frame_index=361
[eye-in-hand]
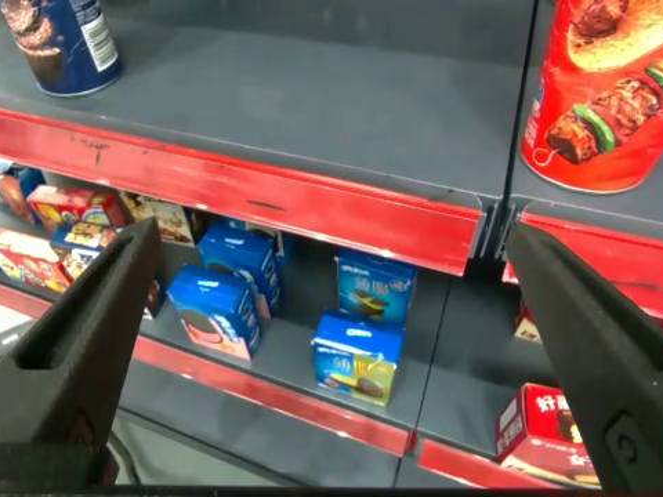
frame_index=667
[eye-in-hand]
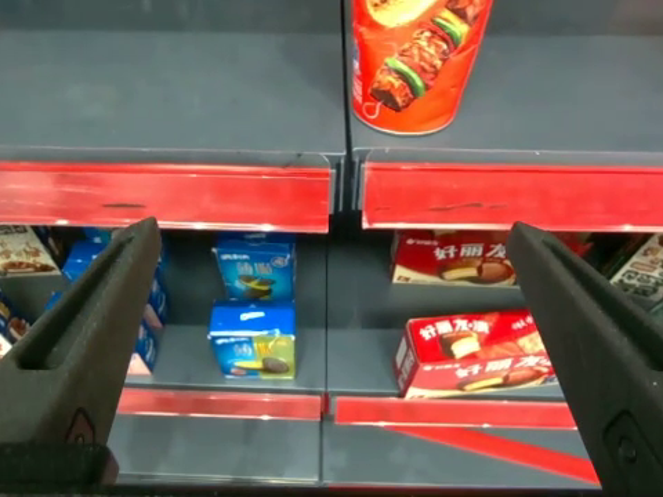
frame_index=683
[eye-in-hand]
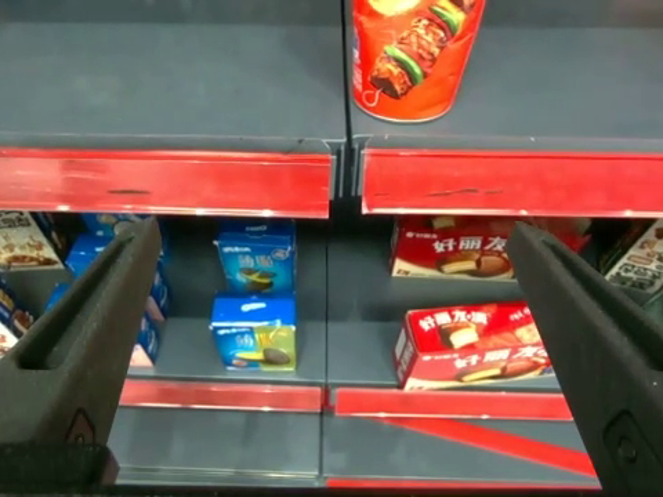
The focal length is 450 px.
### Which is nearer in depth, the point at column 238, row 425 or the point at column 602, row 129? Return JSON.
{"result": "point at column 602, row 129"}

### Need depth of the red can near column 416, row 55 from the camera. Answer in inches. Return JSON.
{"result_in": 9.8}

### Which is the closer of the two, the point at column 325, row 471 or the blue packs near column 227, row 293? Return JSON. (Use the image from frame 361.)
{"result": "blue packs near column 227, row 293"}

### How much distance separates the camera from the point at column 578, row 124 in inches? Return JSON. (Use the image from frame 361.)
{"result_in": 8.8}

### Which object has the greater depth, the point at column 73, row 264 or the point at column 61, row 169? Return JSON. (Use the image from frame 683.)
{"result": "point at column 73, row 264"}

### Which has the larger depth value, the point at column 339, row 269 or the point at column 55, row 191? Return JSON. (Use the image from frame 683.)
{"result": "point at column 339, row 269"}

